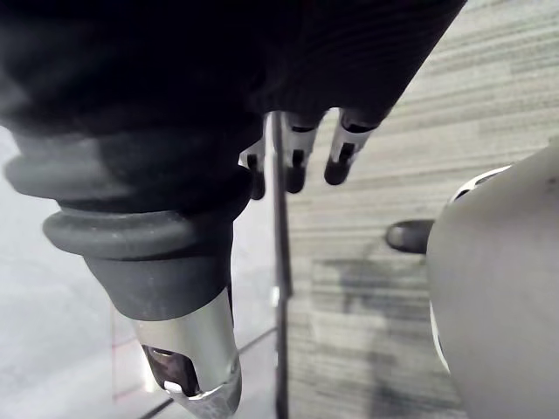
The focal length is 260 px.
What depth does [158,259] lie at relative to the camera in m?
0.060

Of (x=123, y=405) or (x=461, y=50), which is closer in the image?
(x=123, y=405)

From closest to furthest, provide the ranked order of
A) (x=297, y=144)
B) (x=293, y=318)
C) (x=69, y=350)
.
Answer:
1. (x=297, y=144)
2. (x=69, y=350)
3. (x=293, y=318)

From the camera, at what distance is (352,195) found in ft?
1.929

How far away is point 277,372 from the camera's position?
0.610 m

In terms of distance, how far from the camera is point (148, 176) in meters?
0.049

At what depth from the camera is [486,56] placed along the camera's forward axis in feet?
1.546

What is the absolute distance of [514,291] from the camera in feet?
0.413

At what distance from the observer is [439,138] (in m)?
0.509

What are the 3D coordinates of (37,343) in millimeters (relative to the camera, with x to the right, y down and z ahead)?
(-205, 109, 225)

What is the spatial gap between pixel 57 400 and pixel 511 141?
713 millimetres

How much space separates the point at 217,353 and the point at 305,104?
3.19 inches

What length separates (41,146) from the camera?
0.045 meters

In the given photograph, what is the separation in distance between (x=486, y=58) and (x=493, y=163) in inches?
7.49

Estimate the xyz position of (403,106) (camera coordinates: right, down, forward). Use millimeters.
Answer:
(268, -231, 543)

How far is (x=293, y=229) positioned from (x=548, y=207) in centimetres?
54.1

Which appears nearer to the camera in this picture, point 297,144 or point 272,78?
point 272,78

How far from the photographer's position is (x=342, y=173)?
0.170 m

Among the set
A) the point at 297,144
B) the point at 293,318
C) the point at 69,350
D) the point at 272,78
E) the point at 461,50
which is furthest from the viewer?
the point at 293,318

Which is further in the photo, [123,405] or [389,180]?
[389,180]

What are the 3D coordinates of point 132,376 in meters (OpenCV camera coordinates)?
(-0.162, 0.182, 0.301)

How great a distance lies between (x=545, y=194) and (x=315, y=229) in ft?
1.661

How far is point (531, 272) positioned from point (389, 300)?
47.3cm
